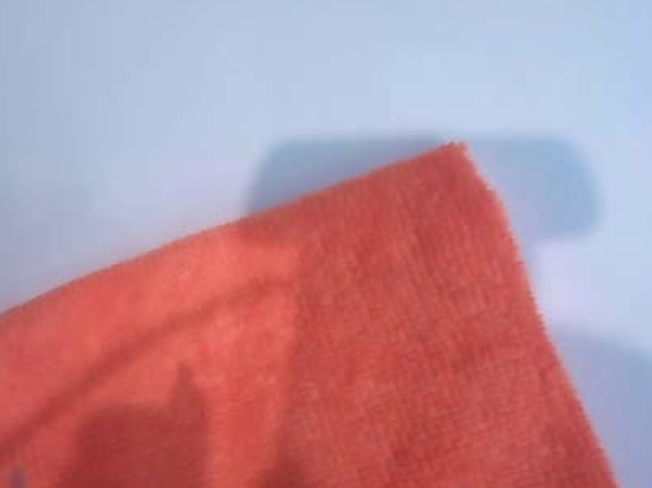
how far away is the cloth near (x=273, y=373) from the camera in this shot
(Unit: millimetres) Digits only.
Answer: 173
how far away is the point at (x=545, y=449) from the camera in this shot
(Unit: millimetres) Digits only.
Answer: 162
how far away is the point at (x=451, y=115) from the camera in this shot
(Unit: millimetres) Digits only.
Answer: 195
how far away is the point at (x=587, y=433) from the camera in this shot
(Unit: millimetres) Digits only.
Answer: 165
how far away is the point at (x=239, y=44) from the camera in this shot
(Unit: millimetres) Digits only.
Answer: 204
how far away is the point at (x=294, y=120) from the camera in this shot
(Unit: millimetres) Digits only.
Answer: 199
